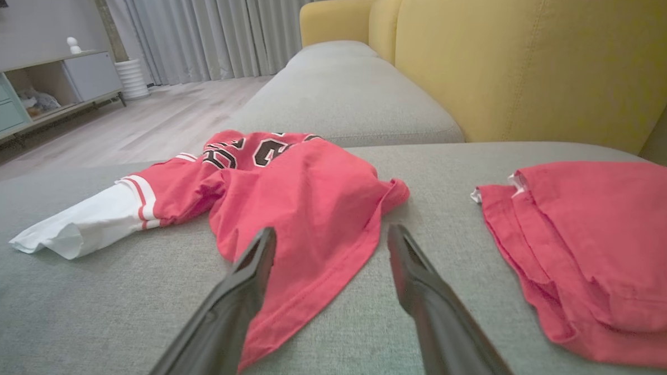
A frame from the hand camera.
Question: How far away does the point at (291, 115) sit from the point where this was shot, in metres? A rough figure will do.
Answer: 0.63m

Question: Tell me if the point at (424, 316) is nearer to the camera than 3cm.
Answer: No

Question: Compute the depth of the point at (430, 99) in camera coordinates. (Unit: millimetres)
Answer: 713mm

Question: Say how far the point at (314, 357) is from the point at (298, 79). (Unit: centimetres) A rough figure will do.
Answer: 92cm

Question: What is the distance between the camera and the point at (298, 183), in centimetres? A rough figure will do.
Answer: 21cm

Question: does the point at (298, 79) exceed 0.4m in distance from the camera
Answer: Yes

